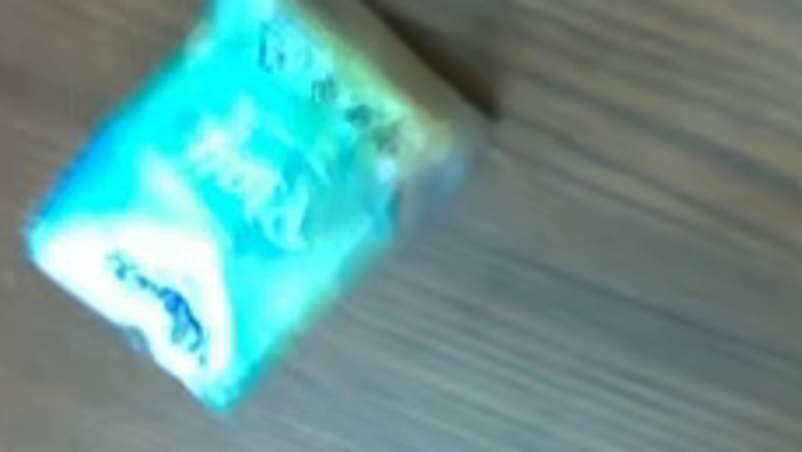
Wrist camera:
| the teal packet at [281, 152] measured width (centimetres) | 4.8 |
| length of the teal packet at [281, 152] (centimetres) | 7.4 |
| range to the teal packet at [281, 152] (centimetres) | 19.2 |
